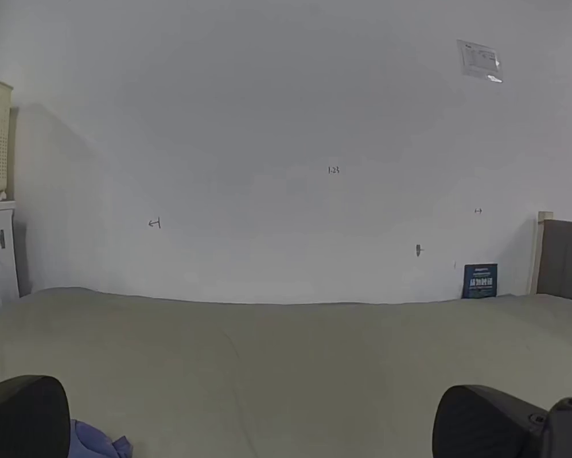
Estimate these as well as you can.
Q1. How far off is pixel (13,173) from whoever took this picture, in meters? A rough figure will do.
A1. 1.08 m

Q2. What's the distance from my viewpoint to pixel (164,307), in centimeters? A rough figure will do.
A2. 101 cm

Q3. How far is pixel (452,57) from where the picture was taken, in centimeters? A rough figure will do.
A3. 112 cm

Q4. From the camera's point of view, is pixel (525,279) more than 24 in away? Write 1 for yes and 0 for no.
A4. 1

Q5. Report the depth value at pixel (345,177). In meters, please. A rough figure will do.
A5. 1.14 m

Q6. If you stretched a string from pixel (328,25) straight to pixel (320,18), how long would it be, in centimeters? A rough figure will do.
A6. 4 cm

